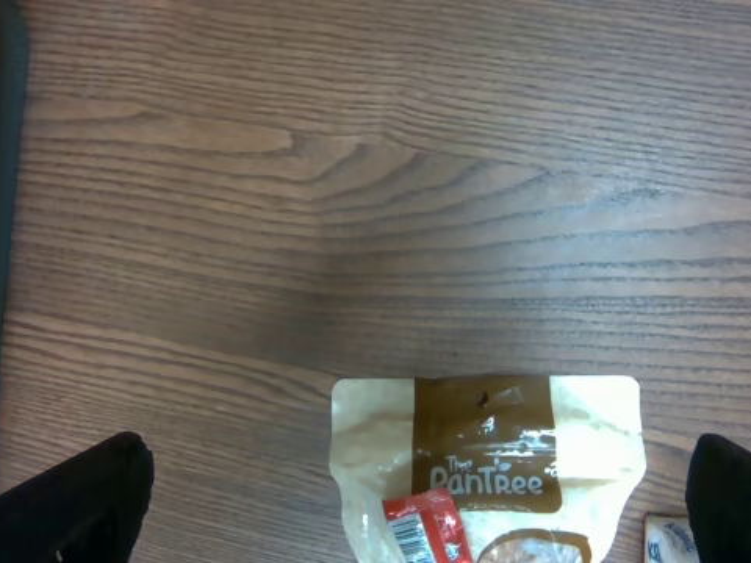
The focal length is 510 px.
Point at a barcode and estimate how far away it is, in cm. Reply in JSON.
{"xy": [406, 526], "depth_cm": 23.9}
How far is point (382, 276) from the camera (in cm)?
26.6
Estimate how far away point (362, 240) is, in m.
0.266
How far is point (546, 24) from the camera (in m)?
0.249
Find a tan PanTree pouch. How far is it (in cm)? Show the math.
Position in the image: (517, 440)
Opposite edges: (330, 469), (645, 469)
Size in pixels = 645 - 330 = 315 px
Physical size ≈ 15.6 cm
Distance from the camera = focal length · physical size / size in pixels = 510 · 15.6 / 315 = 25.3 cm
